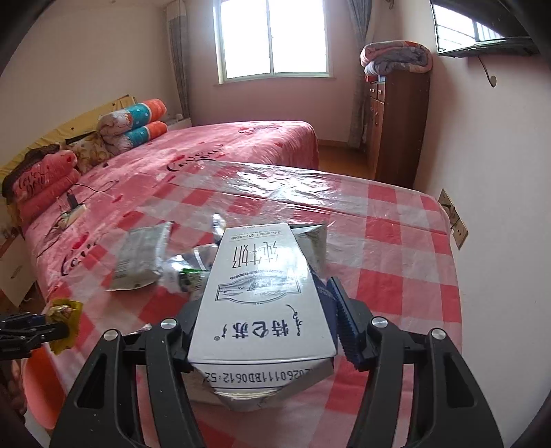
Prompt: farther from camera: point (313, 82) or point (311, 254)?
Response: point (313, 82)

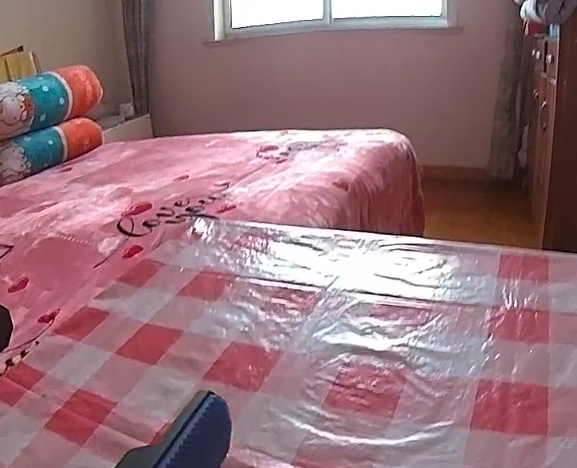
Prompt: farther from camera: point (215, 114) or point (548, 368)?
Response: point (215, 114)

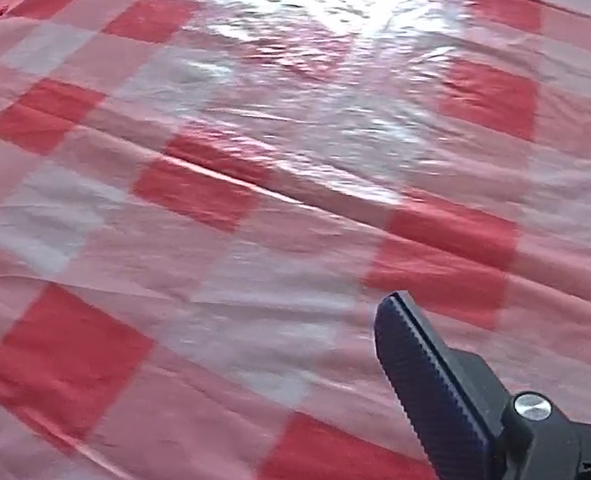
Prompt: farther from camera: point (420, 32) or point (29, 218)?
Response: point (420, 32)

